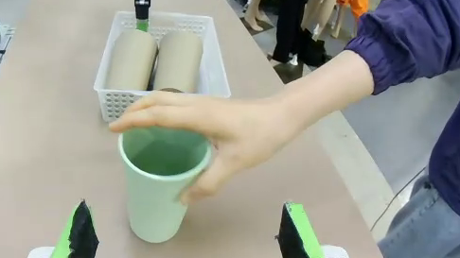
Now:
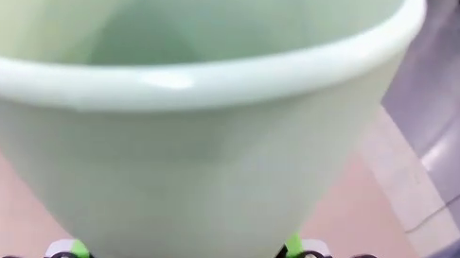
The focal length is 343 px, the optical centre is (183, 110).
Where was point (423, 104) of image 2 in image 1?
[397, 136]
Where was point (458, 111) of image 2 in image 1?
[431, 144]
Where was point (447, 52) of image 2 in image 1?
[427, 93]
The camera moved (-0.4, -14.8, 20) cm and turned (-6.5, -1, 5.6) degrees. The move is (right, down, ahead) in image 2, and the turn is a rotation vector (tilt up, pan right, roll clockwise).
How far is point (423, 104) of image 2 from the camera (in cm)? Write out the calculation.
In image 1: (397, 136)
Lens distortion: too large to triangulate
Depth by eye: about 165.8 cm
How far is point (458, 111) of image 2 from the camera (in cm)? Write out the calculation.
In image 1: (431, 144)
Lens distortion: too large to triangulate
Depth by eye: about 162.8 cm
